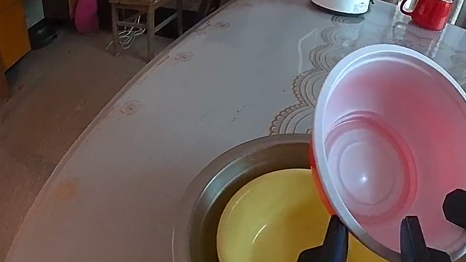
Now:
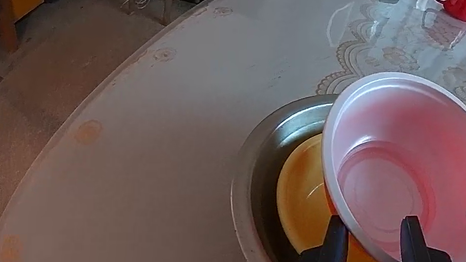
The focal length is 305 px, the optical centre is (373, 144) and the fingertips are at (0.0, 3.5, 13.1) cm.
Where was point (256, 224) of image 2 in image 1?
out of view
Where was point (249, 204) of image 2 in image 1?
[187, 253]
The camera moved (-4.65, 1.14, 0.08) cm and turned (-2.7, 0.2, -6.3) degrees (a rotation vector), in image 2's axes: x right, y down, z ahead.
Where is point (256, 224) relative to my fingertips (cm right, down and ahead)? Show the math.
Match in image 1: out of view, so can't triangulate
Depth ≈ 13.7 cm
Right of the camera ≈ -5.7 cm
Down from the camera ≈ 3.9 cm
Offset = (right, down, depth) - fingertips = (-5.7, 3.9, 13.7) - (0.0, 3.5, 13.1) = (-5.7, 0.4, 0.6) cm
Would closing now pinch that exact spot? no
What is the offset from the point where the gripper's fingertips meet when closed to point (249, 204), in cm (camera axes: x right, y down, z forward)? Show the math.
Match in image 1: (187, 253)
Lens distortion: too large to triangulate
Depth ≈ 13.9 cm
Right of the camera ≈ -6.1 cm
Down from the camera ≈ 2.9 cm
Offset = (right, down, depth) - fingertips = (-6.1, 2.9, 13.9) - (0.0, 3.5, 13.1) = (-6.1, -0.6, 0.8) cm
Would closing now pinch that exact spot? no
